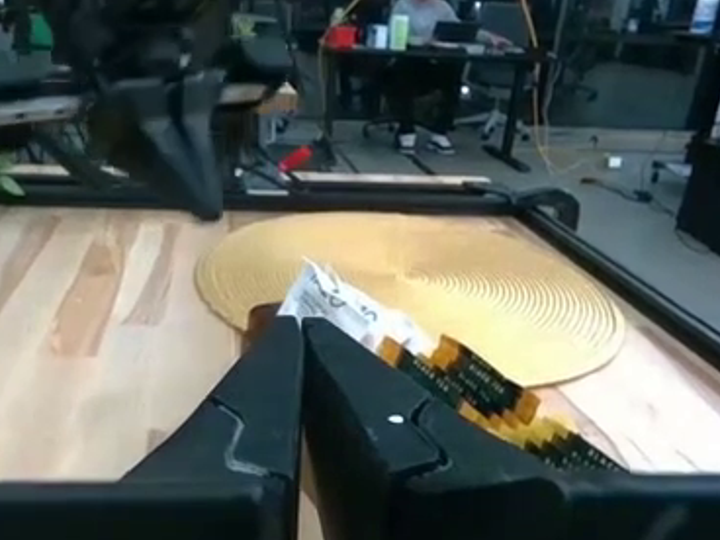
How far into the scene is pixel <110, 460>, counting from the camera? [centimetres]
32 cm.
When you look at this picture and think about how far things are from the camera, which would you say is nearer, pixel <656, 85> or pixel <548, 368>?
Pixel <548, 368>.
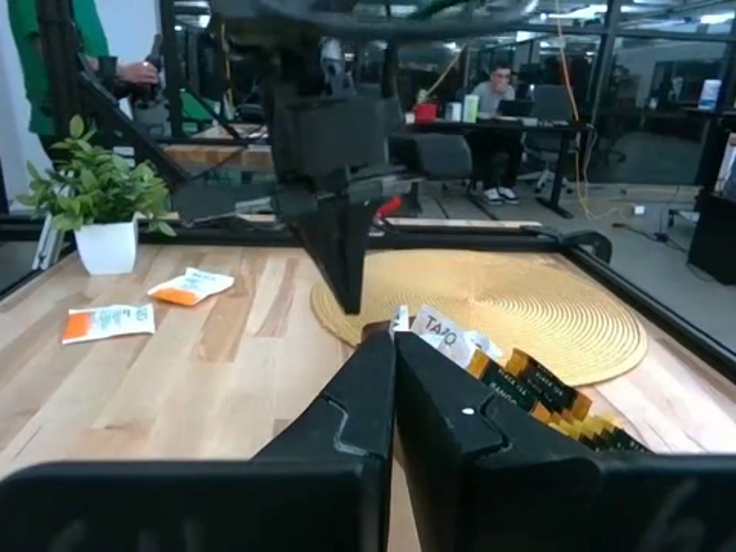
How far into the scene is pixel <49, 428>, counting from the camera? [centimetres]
33 cm.
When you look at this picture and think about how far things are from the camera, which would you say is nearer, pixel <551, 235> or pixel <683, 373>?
Pixel <683, 373>.
